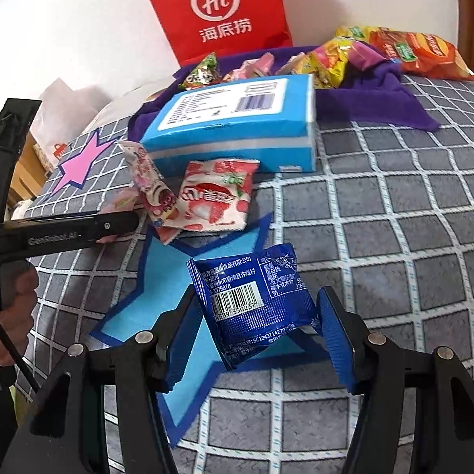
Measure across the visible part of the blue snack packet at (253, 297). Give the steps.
Physical span ~ 4.6 cm
Edges: (204, 317), (301, 279)
Span in the image = sqrt((301 - 204)**2 + (317 - 279)**2) = 104 px
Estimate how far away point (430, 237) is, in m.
0.142
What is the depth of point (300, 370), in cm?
11.7
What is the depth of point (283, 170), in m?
0.204
